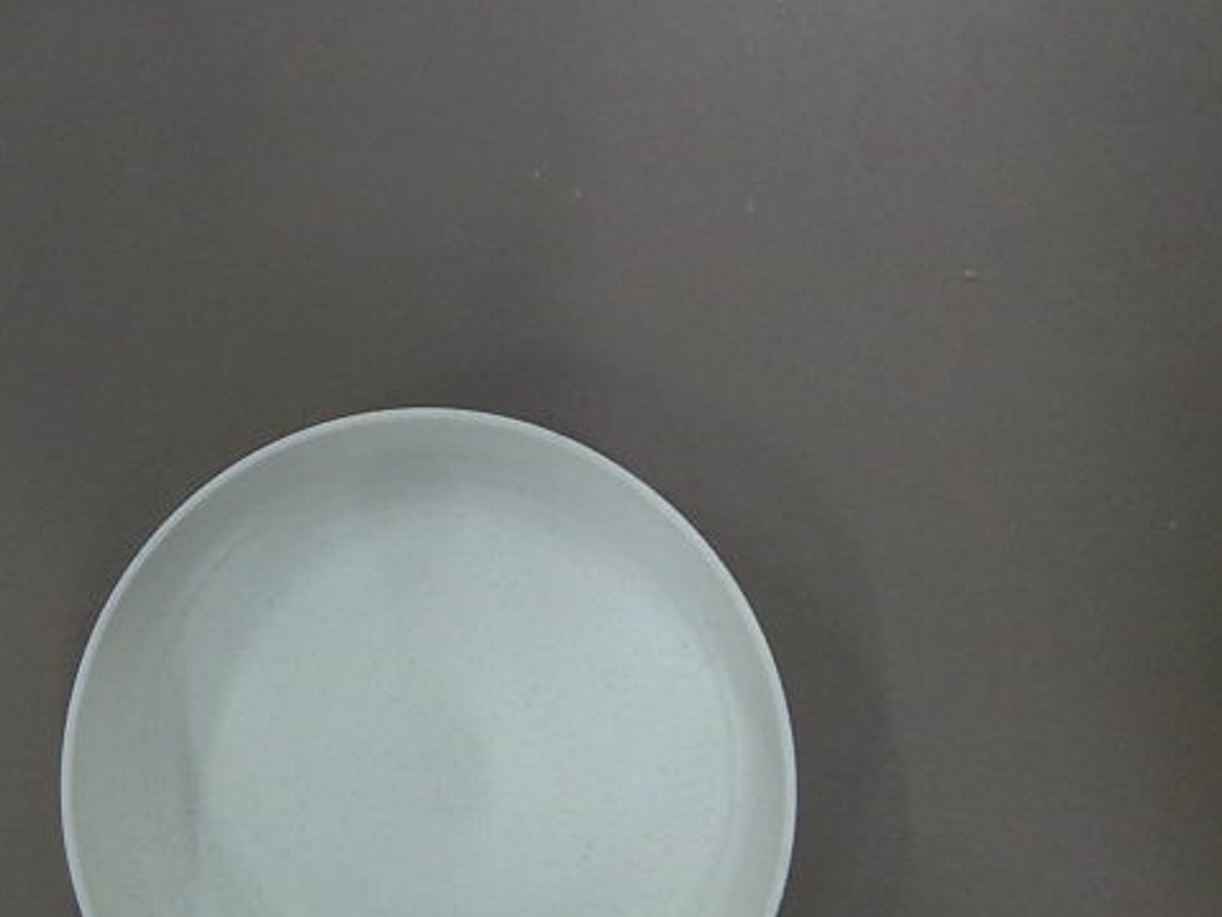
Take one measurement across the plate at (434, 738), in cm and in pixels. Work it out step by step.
Real size ≈ 19.8 cm
Edges: (65, 724), (790, 724)
Size in pixels = 790 − 65 = 725 px
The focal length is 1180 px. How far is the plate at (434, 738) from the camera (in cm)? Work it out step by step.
Depth = focal length × real size / size in pixels = 1180 × 19.8 / 725 = 32.2 cm
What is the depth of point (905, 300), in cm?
35.6
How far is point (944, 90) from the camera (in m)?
0.363
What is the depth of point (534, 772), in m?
0.340
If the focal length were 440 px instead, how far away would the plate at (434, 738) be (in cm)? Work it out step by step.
Depth = focal length × real size / size in pixels = 440 × 19.8 / 725 = 12.0 cm
